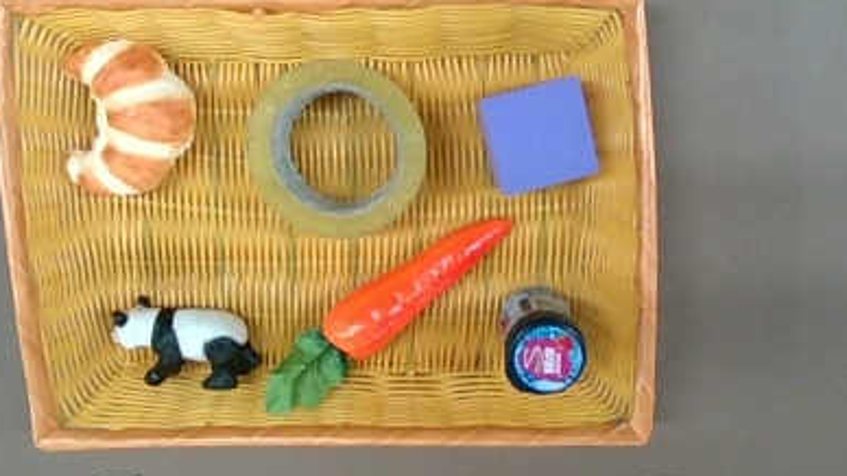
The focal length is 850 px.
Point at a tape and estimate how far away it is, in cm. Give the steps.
Pixel: (337, 219)
Opposite edges: (271, 84), (401, 213)
Size in pixels = sqrt((401 - 271)^2 + (213 - 84)^2) = 183 px
Real size: about 11.7 cm
Distance = focal length * real size / size in pixels = 850 * 11.7 / 183 = 54.3 cm
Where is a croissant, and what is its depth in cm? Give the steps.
Pixel: (147, 110)
Opposite edges: (126, 41), (133, 192)
Size in pixels = sqrt((133 - 126)^2 + (192 - 41)^2) = 151 px
Real size: about 9.4 cm
Distance = focal length * real size / size in pixels = 850 * 9.4 / 151 = 52.9 cm
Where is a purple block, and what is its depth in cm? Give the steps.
Pixel: (540, 143)
Opposite edges: (486, 148), (591, 124)
Size in pixels = sqrt((591 - 486)^2 + (148 - 124)^2) = 108 px
Real size: about 6.4 cm
Distance = focal length * real size / size in pixels = 850 * 6.4 / 108 = 50.4 cm
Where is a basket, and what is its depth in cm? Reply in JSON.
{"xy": [201, 241], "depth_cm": 57.9}
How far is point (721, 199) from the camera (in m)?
0.582
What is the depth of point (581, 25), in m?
0.529
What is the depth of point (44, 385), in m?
0.537
